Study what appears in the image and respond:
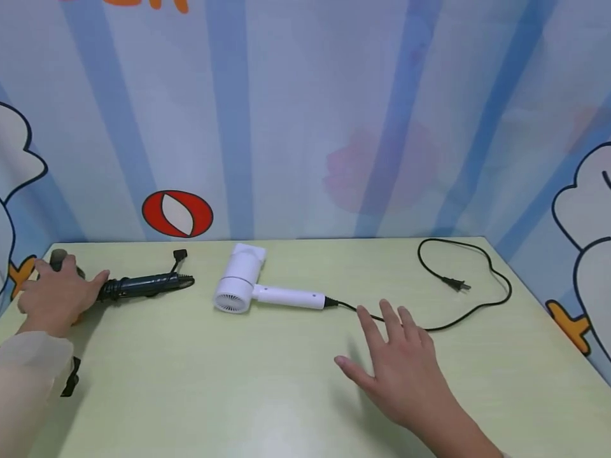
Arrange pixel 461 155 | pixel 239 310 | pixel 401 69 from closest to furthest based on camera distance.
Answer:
1. pixel 401 69
2. pixel 239 310
3. pixel 461 155

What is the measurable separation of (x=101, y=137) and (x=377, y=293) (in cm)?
58.1

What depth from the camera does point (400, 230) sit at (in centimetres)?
80.0

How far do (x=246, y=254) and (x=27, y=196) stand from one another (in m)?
0.428

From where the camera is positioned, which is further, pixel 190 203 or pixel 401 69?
pixel 190 203

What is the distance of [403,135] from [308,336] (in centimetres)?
42.6

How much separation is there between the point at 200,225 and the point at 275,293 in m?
0.246

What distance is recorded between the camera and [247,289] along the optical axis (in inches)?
22.86

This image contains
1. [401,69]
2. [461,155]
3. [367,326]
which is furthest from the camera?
[461,155]

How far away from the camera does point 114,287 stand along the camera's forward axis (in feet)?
1.833

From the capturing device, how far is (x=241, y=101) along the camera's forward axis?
20.73 inches

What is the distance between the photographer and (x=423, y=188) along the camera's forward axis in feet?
2.323

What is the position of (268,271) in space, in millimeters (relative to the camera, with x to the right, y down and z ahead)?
(-76, 96, 669)

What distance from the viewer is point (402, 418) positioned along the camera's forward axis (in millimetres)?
372

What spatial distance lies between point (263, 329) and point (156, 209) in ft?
1.129

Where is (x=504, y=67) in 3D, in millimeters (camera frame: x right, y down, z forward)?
(325, -293, 555)

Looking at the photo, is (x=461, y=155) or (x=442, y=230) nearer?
(x=461, y=155)

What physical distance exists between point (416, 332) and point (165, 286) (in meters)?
0.434

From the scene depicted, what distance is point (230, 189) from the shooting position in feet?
2.120

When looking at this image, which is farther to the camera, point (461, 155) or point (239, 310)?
point (461, 155)

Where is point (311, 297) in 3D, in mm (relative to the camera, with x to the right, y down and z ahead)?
(11, 137, 599)

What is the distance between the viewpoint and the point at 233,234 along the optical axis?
73.5cm

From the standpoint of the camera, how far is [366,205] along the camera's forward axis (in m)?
0.721
